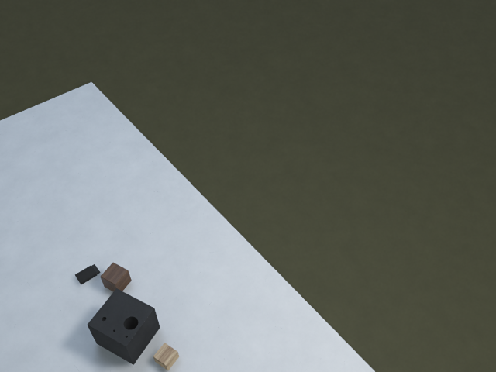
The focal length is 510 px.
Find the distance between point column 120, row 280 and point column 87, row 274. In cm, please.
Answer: 9
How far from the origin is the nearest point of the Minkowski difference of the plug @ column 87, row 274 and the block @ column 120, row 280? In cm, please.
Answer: 3
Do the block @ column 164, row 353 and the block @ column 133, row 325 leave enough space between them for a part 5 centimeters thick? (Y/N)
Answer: N
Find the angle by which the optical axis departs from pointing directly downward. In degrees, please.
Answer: 43
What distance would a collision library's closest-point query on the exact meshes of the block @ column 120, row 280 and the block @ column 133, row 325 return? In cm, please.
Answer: 3
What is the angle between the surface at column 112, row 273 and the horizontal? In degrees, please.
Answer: 0
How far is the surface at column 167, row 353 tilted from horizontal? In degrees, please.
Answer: 0
